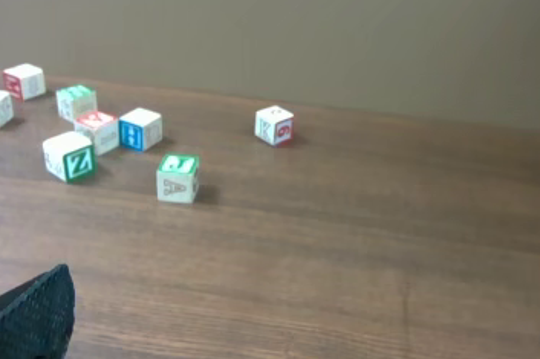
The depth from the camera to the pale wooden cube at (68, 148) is 43.0 cm.
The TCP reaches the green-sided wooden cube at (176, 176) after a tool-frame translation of 11.7 cm to the left, 14.8 cm down and 28.5 cm forward.
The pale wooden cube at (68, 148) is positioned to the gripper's left.
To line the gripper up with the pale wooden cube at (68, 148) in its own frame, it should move 21.6 cm to the left and 13.3 cm down.
